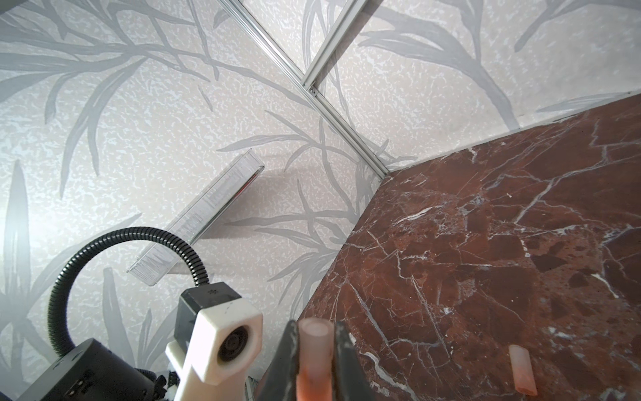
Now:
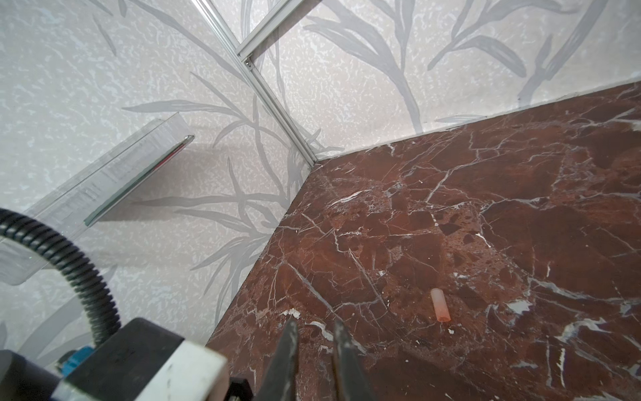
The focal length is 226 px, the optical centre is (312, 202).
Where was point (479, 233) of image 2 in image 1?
[598, 273]
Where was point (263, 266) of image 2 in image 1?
[328, 283]
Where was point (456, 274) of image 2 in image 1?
[553, 329]
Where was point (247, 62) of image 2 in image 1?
[312, 89]
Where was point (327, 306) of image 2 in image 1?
[383, 338]
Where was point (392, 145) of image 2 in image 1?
[474, 150]
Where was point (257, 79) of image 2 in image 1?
[321, 102]
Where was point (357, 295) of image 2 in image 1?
[416, 332]
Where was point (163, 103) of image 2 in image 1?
[245, 140]
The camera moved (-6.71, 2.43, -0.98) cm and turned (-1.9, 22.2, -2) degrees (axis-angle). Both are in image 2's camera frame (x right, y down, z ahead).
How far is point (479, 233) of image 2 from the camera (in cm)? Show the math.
Same point in image 1: (598, 273)
Lens distortion: small
Without the rotation = (598, 273) rotated by (1.9, -22.2, 2) degrees = (437, 252)
Shift in x = 437 − 479 = -42 px
Pixels from centre = 437 − 312 = 125 px
Depth = (focal length × move right − pixels from centre × move ahead) ÷ shift = (226 × (-6.71) − 125 × (-0.98)) ÷ (-42) = (-1516.46 − (-122.5)) ÷ (-42) = -1393.96 ÷ (-42) = 33.2 cm
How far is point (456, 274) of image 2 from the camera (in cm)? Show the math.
Same point in image 1: (553, 329)
Lens distortion: small, but non-square pixels can throw off triangulation
Estimated depth ≈ 31.6 cm
